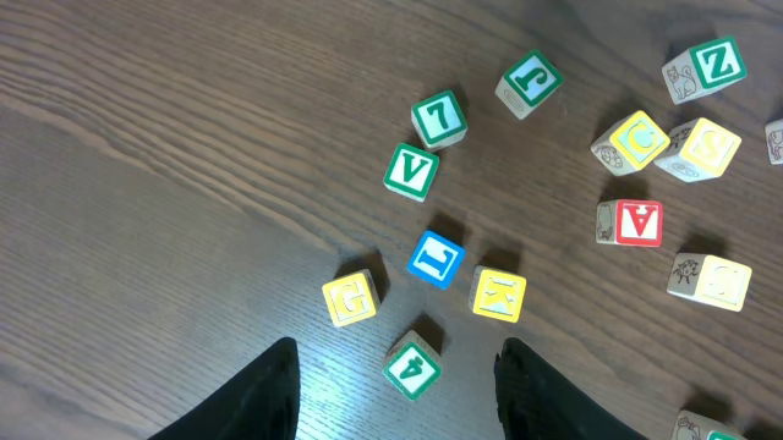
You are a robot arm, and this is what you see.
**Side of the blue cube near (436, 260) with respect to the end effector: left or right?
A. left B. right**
B

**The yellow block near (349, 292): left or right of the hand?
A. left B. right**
A

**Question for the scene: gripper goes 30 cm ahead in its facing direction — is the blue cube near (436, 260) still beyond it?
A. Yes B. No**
B

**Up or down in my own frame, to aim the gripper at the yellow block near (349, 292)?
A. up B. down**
B

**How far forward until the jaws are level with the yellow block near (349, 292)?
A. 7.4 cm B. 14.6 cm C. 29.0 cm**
B

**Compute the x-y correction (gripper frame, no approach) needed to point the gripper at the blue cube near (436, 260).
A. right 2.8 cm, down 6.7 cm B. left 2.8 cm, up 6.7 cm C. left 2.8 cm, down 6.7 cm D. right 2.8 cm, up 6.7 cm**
A

